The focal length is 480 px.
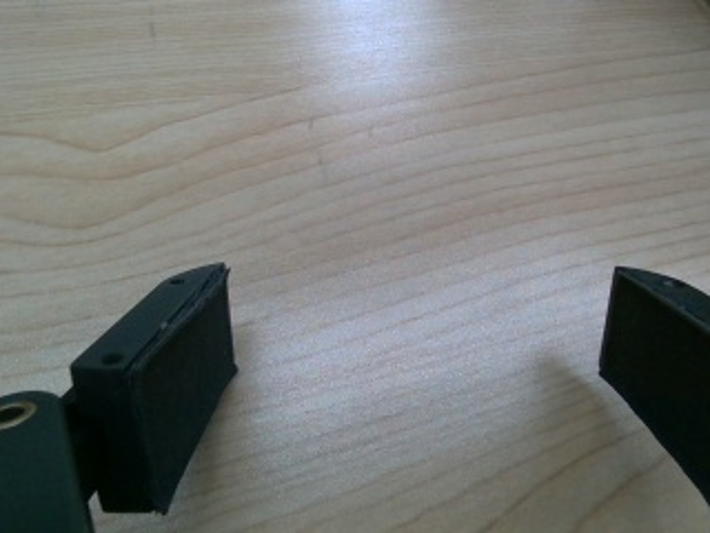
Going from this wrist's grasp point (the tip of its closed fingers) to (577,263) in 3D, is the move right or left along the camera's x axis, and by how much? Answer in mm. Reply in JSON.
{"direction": "right", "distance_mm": 42}

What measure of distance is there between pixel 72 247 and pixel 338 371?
0.071 metres

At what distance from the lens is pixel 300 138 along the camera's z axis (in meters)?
0.136

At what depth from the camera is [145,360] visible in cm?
6.4

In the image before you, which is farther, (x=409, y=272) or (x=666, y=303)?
(x=409, y=272)

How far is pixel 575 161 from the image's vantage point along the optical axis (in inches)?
5.30

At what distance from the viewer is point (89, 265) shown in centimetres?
11.5

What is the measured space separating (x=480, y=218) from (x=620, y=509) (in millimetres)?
71

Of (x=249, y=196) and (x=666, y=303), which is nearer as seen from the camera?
(x=666, y=303)

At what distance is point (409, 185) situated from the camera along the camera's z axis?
0.129 meters

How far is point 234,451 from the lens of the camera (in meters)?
0.096

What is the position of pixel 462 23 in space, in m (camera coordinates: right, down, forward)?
(0.037, -0.083, 0.163)

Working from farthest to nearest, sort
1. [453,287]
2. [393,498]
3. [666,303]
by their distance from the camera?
[453,287] → [393,498] → [666,303]

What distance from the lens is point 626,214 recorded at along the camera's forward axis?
12.6 centimetres

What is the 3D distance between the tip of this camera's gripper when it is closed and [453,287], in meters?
0.010

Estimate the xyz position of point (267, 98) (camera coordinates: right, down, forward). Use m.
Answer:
(-0.026, -0.049, 0.143)

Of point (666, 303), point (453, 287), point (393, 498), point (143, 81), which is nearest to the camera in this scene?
point (666, 303)

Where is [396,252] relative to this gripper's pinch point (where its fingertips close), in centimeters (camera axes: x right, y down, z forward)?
(-0.4, -1.1, 0.6)

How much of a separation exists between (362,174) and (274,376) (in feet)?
0.192

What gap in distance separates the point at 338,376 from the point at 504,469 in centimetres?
3.9

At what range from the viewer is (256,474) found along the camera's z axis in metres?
0.094

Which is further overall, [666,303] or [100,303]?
[100,303]

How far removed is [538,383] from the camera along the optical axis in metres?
0.104

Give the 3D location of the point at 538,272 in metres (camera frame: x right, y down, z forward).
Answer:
(0.045, 0.001, 0.117)

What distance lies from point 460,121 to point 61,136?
0.112m

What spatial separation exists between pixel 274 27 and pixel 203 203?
0.238 feet

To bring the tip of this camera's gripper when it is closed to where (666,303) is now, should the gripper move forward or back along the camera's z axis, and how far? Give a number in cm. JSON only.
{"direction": "back", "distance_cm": 4.3}
